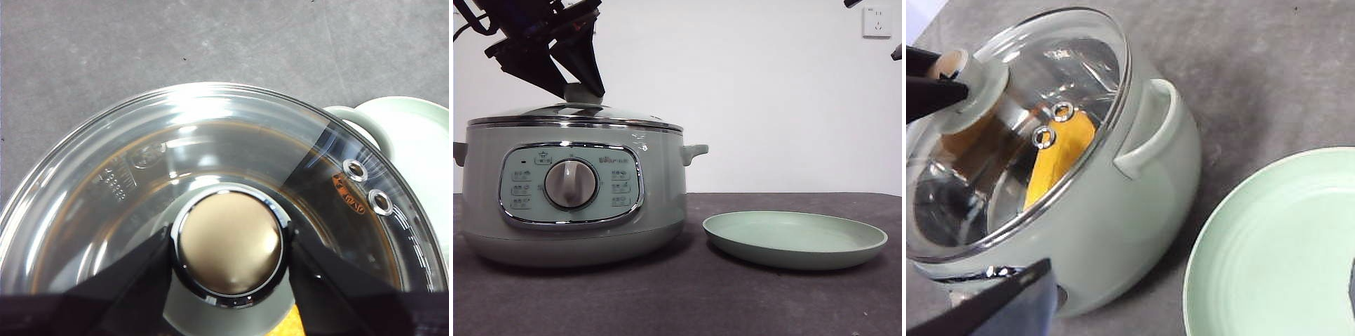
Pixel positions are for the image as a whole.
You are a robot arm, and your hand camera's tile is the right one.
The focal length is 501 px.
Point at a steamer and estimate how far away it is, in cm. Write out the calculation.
Pixel: (1140, 198)
Endpoints: (941, 284), (1148, 64)
Apparent size = sqrt((1148 - 941)^2 + (284 - 64)^2) = 302 px
Actual size: about 21.2 cm
Distance from the camera = focal length * actual size / apparent size = 501 * 21.2 / 302 = 35.2 cm
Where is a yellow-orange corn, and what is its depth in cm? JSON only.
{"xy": [1058, 159], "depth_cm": 42.1}
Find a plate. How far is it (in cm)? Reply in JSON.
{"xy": [1339, 288], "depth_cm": 34.1}
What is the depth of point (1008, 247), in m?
0.320
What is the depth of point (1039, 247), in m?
0.327
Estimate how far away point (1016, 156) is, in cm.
46.7
